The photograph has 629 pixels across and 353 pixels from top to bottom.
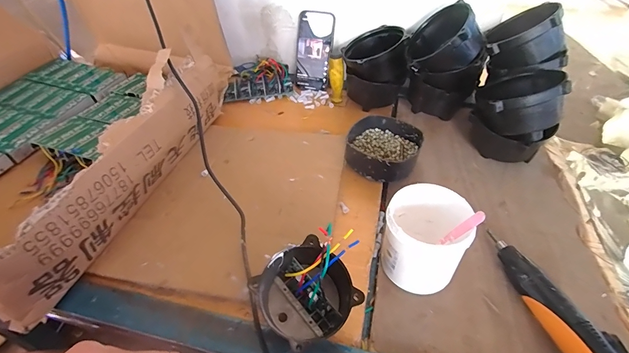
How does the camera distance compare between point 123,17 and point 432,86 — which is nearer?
point 432,86

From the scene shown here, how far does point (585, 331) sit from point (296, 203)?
0.366 m

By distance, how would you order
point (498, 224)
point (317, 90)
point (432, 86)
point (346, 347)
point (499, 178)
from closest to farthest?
point (346, 347)
point (498, 224)
point (499, 178)
point (432, 86)
point (317, 90)

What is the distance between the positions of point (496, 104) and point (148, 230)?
555 millimetres

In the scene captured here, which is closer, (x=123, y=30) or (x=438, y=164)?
(x=438, y=164)

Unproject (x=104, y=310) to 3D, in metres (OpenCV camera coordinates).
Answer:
(-0.250, 0.159, 0.394)

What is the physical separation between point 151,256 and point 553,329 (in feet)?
1.603

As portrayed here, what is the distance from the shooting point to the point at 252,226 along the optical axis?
0.474m

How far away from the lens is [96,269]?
43.0 cm

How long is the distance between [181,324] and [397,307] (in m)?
0.257

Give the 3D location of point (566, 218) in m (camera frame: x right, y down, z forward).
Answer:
(0.381, 0.063, 0.502)

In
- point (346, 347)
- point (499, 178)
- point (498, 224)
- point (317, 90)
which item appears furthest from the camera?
point (317, 90)

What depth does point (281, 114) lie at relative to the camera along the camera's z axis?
706 mm

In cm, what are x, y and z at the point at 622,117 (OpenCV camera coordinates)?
(128.8, -24.6, 138.7)

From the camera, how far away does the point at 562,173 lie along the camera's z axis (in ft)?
1.875

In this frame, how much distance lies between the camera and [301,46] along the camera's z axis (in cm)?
73.9

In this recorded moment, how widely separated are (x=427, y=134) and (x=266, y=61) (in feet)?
1.331

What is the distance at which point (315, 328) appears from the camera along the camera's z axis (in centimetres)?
36.4

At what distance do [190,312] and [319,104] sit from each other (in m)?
0.498

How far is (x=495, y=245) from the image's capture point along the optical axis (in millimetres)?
456

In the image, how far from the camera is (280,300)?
1.246ft

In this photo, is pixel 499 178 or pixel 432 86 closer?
pixel 499 178

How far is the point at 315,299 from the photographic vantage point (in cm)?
35.7
